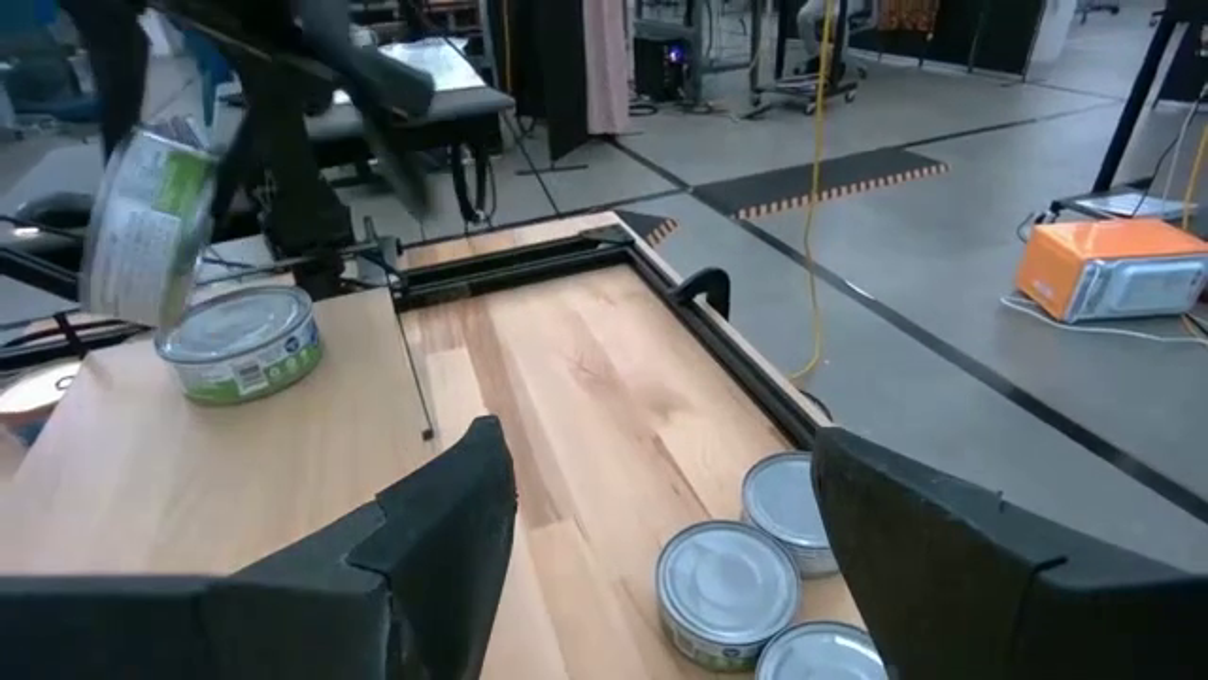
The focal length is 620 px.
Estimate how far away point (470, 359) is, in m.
0.638
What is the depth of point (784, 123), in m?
4.595
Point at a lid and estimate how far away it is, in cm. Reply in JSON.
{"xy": [727, 573], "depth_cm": 37.2}
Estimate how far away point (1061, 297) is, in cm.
212.0
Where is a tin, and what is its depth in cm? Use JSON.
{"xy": [240, 350], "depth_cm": 33.2}
